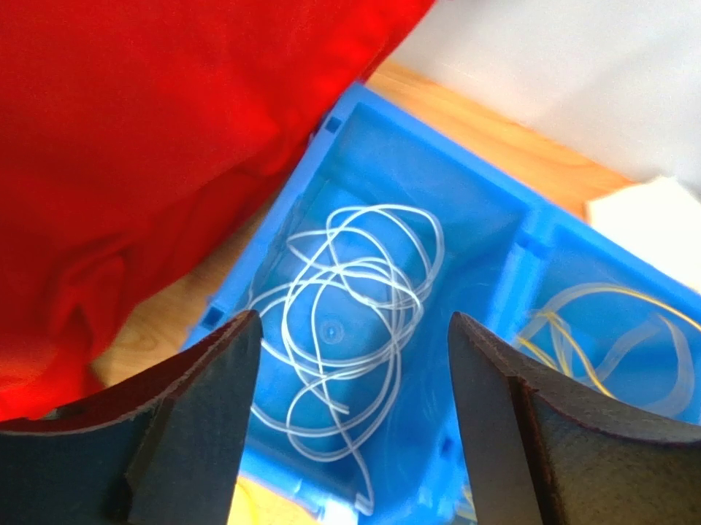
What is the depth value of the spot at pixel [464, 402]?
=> Approximately 12.5 cm
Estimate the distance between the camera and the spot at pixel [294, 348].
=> Approximately 34.3 cm
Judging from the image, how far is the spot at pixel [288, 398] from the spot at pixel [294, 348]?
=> Approximately 3.5 cm
